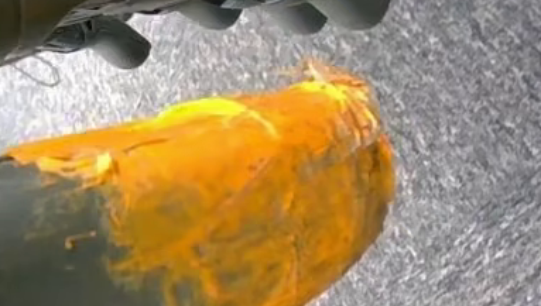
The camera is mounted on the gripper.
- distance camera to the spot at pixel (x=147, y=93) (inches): 37.2
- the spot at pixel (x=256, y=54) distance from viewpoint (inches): 31.0
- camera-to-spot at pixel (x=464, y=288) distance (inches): 22.6
